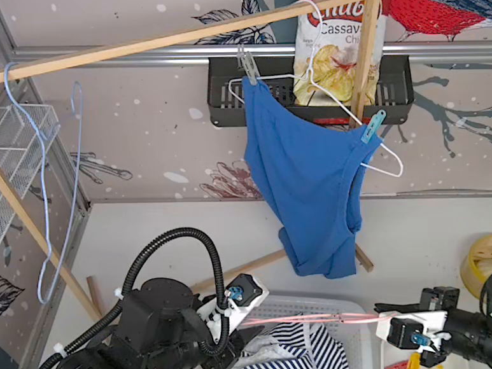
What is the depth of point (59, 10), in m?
0.903
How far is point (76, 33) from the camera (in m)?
0.924
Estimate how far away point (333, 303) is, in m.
0.910
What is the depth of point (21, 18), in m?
0.905
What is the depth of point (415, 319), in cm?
54.7
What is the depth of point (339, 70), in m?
0.886
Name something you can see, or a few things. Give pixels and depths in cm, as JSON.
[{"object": "red clothespin", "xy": [398, 368], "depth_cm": 91.8}, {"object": "white wire hanger", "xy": [231, 81], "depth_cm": 87.8}, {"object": "grey clothespin", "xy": [253, 74], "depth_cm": 81.7}, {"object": "teal clothespin", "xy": [373, 124], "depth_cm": 70.8}, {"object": "cassava chips bag", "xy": [329, 46], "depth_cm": 87.1}]
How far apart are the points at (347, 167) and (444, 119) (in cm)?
49.3
